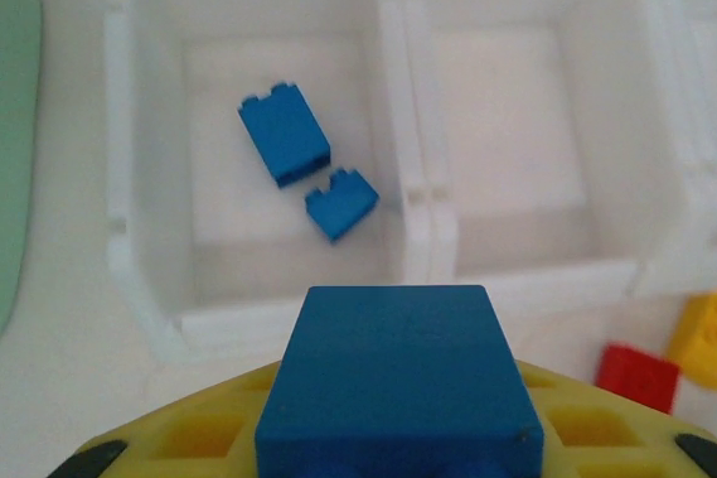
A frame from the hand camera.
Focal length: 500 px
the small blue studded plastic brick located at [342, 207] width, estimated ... 2 centimetres
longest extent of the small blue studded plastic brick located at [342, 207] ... 3 centimetres
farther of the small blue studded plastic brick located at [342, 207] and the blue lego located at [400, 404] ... The small blue studded plastic brick
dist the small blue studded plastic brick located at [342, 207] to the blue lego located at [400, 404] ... 18 centimetres
